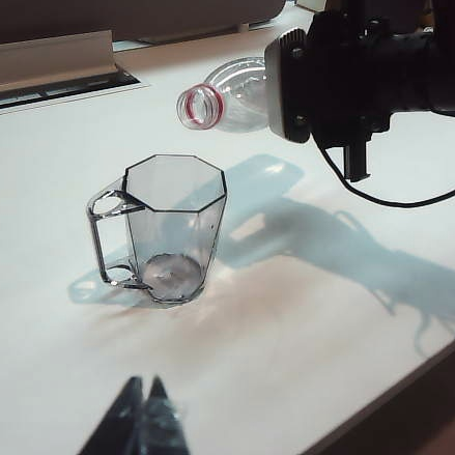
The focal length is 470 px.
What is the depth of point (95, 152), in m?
0.574
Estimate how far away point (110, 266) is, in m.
0.410
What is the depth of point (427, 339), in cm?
37.7
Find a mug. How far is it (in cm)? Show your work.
Position in the image: (172, 195)
Edges: (137, 288), (167, 155)
Span in the image = √((167 - 137)² + (288 - 155)²) = 136 px
Physical span ≈ 11.2 cm
Distance = focal length × physical span / span in the image = 470 × 11.2 / 136 = 38.7 cm
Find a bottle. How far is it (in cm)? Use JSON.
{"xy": [229, 103], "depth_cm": 37.3}
